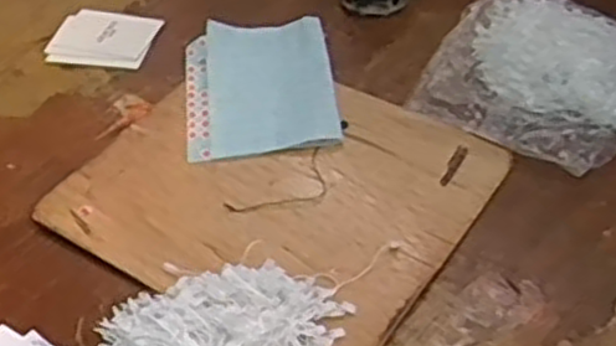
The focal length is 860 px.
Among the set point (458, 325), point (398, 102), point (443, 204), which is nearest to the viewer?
point (458, 325)

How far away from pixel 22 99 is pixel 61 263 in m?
0.20

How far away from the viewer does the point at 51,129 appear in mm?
727

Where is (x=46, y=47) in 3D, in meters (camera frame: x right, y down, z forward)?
(-0.242, -0.116, 0.801)

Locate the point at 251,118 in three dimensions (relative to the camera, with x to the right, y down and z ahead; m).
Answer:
(-0.046, -0.045, 0.707)

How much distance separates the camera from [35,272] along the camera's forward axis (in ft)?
2.04

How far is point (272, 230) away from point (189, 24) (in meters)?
0.28

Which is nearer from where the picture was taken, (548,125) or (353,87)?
(548,125)

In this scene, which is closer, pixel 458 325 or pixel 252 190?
pixel 458 325

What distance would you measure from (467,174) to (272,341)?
0.21m

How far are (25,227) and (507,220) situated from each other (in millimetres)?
356

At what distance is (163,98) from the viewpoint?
74.3 centimetres

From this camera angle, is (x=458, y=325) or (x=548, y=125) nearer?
(x=458, y=325)

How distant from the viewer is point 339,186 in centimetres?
65.3

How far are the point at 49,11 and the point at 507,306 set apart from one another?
20.98 inches

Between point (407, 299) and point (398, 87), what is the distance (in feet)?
0.73

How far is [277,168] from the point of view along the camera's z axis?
671 millimetres

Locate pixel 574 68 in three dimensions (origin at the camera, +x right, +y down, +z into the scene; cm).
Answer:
(21.7, -8.5, 70.1)

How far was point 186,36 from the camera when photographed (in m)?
0.81

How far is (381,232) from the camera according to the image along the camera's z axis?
62.0 cm

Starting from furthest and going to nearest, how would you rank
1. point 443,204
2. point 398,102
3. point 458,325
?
point 398,102 > point 443,204 > point 458,325

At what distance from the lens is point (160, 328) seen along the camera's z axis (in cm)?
56.2

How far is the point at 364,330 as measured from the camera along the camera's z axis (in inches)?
22.20
